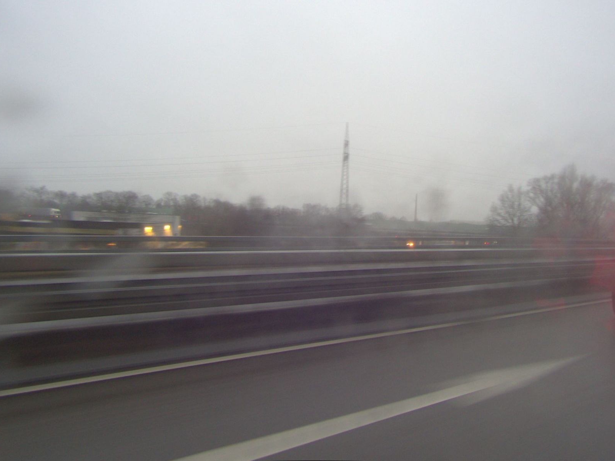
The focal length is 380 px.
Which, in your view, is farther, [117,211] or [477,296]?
[117,211]

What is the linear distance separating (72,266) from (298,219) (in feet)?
171

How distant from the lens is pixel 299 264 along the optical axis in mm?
6268

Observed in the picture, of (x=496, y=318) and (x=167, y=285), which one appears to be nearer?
(x=167, y=285)

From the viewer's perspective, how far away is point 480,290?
8.30 m

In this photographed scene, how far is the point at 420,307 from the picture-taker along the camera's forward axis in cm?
687

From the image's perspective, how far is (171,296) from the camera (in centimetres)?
508

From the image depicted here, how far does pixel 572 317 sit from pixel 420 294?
2.84m

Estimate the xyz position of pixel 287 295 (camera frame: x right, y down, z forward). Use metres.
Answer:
(-0.31, 0.98, 5.93)

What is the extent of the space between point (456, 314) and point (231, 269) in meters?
4.08

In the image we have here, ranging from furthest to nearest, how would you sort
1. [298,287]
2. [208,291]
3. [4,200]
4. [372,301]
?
1. [4,200]
2. [372,301]
3. [298,287]
4. [208,291]

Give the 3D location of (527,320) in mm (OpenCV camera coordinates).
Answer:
(3644, 1438, 6166)

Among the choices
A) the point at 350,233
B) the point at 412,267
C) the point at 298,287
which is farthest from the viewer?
the point at 350,233

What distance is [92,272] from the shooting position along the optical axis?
4.90 metres

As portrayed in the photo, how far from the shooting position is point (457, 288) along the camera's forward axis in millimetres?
8893

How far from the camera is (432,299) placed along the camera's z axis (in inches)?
294

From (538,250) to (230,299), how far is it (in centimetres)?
810

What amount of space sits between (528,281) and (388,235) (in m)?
9.87

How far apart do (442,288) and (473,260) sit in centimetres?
158

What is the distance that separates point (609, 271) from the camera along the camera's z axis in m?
5.74

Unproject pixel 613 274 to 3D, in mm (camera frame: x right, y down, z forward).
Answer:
(4727, 657, 5702)

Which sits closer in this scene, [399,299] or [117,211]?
[399,299]

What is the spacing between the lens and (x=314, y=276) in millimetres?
6195
